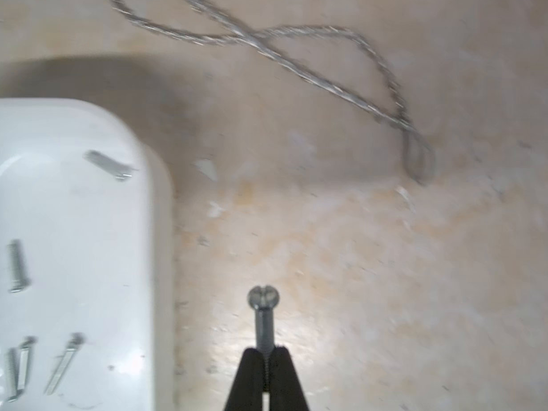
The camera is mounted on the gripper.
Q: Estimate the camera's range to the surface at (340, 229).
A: ~22.1cm.
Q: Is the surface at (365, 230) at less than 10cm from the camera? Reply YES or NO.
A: NO.
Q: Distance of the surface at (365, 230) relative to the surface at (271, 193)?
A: ~7.2cm.
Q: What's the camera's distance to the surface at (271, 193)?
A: ~21.9cm.
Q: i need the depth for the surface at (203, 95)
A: ~21.6cm.
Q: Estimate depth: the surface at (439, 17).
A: ~21.7cm.
